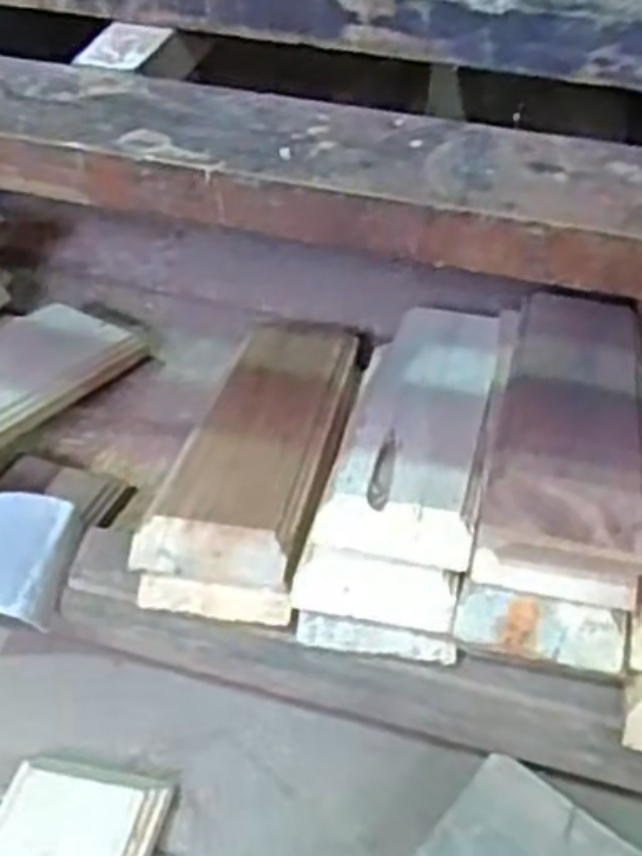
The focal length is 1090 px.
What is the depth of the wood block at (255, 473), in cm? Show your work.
Endpoints: (299, 325), (202, 581)
Actual size ≈ 22.2 cm
Size in pixels = √((299 − 202)² + (581 − 325)²) = 274 px
Distance = focal length × actual size ÷ size in pixels = 1090 × 22.2 ÷ 274 = 88.3 cm
